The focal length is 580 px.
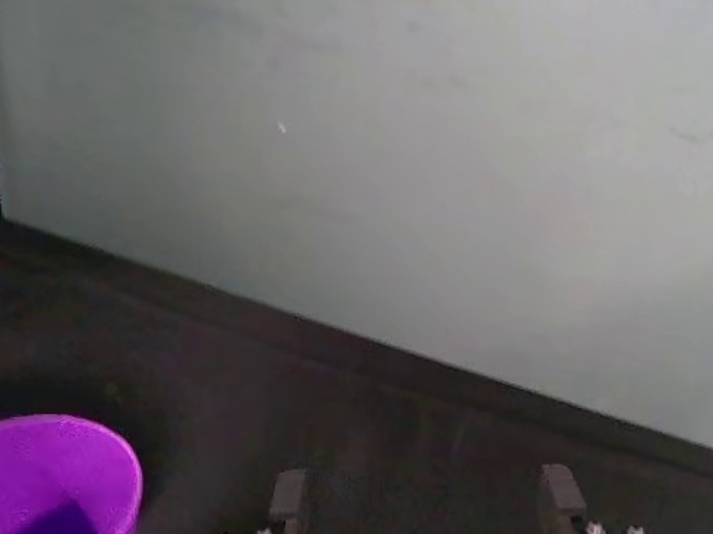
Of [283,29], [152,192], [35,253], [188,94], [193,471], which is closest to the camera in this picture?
[193,471]

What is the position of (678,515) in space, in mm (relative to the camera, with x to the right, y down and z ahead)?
(176, 136, 303)

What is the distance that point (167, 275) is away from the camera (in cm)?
42.9

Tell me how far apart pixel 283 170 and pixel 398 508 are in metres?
0.501

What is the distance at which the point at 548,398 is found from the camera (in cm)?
37.3

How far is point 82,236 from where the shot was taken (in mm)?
859

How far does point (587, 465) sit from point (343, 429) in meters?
0.143

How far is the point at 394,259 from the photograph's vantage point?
715mm

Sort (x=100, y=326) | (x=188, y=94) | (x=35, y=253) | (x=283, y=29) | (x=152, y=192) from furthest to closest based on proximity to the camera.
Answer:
(x=152, y=192)
(x=188, y=94)
(x=283, y=29)
(x=35, y=253)
(x=100, y=326)

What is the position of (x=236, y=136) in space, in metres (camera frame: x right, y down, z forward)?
(-0.146, -0.159, 0.715)

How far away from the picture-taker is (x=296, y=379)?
35.8 cm

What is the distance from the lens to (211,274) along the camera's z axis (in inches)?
31.90

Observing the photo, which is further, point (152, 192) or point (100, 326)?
point (152, 192)

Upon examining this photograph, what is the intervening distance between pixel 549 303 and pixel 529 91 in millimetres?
247

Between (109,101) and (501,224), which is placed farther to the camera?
(109,101)

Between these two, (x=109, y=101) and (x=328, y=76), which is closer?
(x=328, y=76)

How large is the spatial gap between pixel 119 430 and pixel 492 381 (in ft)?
0.754

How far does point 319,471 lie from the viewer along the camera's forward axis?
11.86 inches

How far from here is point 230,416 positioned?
0.326 metres

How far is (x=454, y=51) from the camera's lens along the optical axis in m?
0.597

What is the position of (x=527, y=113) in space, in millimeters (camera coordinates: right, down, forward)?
(180, -161, 598)

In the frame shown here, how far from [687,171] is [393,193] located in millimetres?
314

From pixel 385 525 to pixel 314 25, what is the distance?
1.739 ft
